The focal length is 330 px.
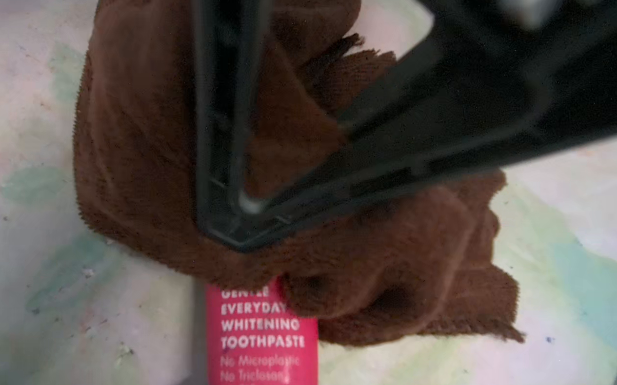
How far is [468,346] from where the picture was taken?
0.386ft

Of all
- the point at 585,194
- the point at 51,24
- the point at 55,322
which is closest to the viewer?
the point at 55,322

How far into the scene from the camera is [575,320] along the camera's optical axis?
0.131m

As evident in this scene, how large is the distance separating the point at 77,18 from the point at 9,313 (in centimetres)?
10.4

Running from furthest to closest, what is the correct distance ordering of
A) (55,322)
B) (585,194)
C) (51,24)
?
(585,194)
(51,24)
(55,322)

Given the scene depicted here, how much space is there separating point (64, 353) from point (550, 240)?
0.174 metres

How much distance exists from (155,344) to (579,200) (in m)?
0.168

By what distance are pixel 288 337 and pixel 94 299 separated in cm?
6.2

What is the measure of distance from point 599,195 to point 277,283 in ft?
0.471

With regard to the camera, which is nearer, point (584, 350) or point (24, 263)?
point (24, 263)

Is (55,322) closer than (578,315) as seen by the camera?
Yes

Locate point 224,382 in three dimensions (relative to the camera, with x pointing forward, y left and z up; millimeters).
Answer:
(78, 21, -45)

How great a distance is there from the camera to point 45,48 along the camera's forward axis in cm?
11.4

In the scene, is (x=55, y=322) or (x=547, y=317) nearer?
(x=55, y=322)

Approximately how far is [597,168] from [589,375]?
0.256 feet

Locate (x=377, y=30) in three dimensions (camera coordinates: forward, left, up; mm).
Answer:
(151, -28, 65)

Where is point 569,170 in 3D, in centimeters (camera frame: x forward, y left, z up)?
(15.1, -10.6, 0.8)

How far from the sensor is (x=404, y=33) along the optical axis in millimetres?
153

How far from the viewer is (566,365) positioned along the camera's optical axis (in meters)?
0.124

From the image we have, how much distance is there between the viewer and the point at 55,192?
0.099 m

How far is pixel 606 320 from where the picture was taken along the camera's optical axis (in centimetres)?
13.4

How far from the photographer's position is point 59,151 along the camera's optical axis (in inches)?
4.07

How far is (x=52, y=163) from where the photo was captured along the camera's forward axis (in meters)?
0.102
